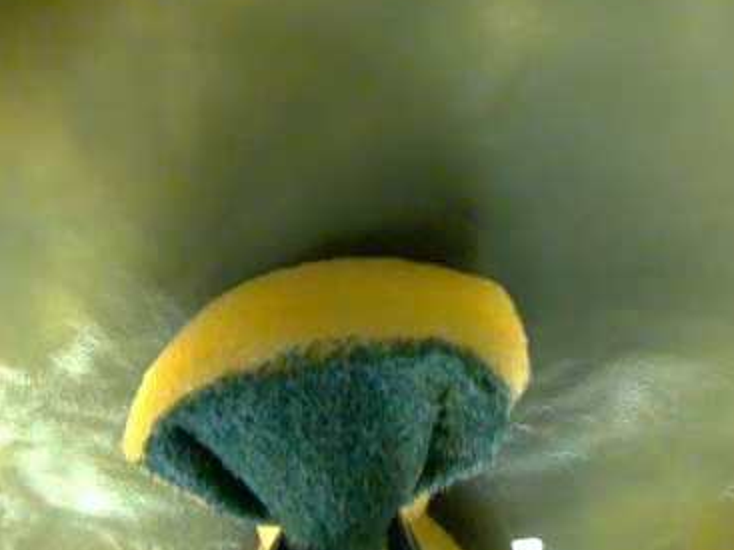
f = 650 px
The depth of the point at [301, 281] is 9.5 cm.
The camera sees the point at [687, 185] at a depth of 9.7 cm.
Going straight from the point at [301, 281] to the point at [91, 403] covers 4.3 cm.
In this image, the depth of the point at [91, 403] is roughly 10.6 cm.
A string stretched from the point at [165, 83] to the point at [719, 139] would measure 7.9 cm.
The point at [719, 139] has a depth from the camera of 9.5 cm.
